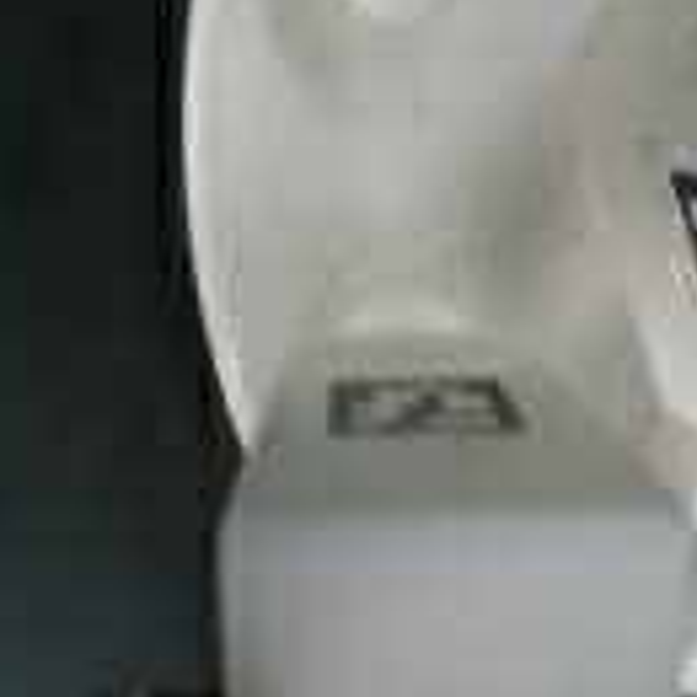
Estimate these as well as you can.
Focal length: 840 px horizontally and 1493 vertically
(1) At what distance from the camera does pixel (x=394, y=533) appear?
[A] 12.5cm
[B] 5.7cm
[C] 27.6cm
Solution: [B] 5.7cm
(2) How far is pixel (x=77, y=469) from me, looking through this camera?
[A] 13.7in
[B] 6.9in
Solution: [B] 6.9in
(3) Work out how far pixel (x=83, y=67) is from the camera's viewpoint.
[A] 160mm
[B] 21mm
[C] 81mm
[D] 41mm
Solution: [A] 160mm
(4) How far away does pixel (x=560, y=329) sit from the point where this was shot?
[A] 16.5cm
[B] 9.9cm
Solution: [A] 16.5cm
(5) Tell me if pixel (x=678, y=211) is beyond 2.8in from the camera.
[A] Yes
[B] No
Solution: [A] Yes
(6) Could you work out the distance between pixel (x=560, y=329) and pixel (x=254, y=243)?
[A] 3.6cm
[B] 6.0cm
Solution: [B] 6.0cm
